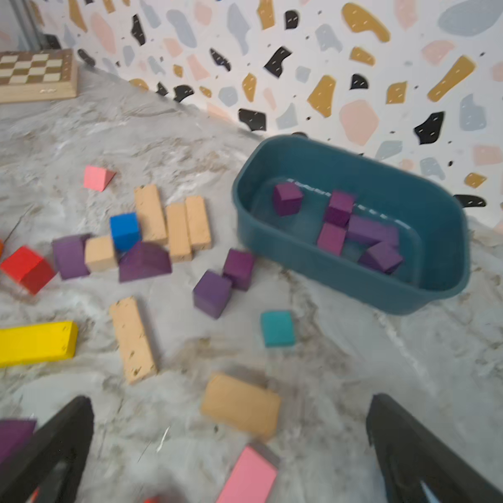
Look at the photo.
In the camera's view, shifting the gripper which way, right or left, would narrow the sideways gap to the purple brick located at (144,263)?
a) right
b) left
Answer: b
If the gripper and the purple brick located at (144,263) were listed in the camera's left-to-right order, would the purple brick located at (144,263) come last?
a) yes
b) no
Answer: b
With image x growing to the right, if the target is the purple bar located at (239,263) and the gripper is at the purple block located at (10,434), is the error (target x minus gripper x) negative or positive?
a) negative
b) positive
Answer: b
If the robot finishes with the purple bar located at (239,263) and moves on to the purple block located at (10,434), is its sideways motion in the image to the right or left?
a) right
b) left
Answer: b
Trimming the image from the top edge downward, which of the purple brick located at (144,263) or the purple block located at (10,434) stays visible longer?
a) the purple brick
b) the purple block
Answer: b
If the robot must leave behind whichever item appears nearer the bottom of the photo, which of the purple bar located at (239,263) or the purple block located at (10,434) does it take?
a) the purple block
b) the purple bar
Answer: b
